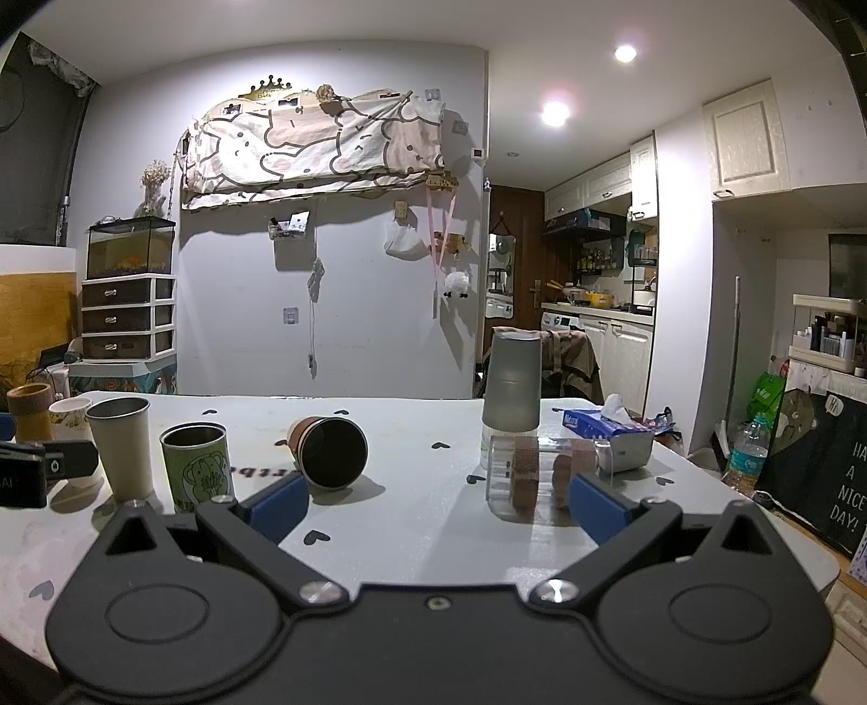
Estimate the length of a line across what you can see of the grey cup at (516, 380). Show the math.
Physical size ~ 6.7 cm
Opposite edges: (486, 378), (541, 383)
Size in the image = sqrt((541 - 486)**2 + (383 - 378)**2) = 55 px
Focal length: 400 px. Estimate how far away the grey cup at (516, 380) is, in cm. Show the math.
Depth = focal length * physical size / size in the image = 400 * 6.7 / 55 = 48.7 cm
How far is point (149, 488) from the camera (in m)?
0.355
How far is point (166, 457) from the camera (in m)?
0.316
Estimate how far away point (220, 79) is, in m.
1.055
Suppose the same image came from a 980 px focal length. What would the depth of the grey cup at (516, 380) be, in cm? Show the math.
Depth = focal length * physical size / size in the image = 980 * 6.7 / 55 = 119.4 cm
